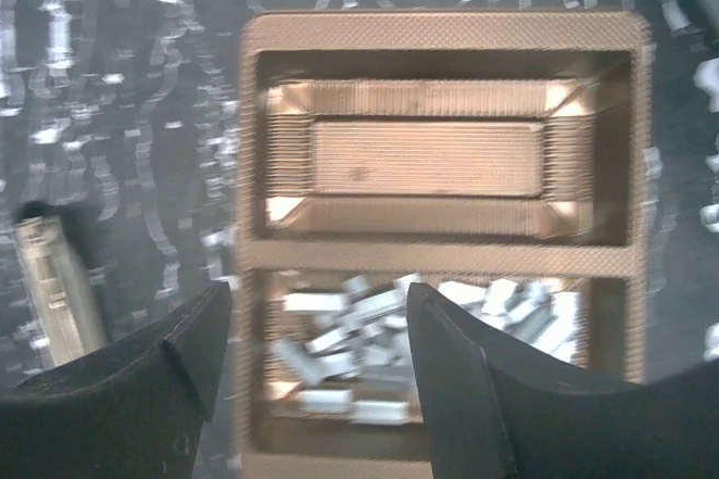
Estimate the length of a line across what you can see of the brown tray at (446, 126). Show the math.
True span: about 20.2 cm
Edge pixels: (237, 244), (645, 244)
Span in pixels = 645 - 237 = 408 px
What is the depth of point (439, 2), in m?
0.28
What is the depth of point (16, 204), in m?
0.30
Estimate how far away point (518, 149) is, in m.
0.27
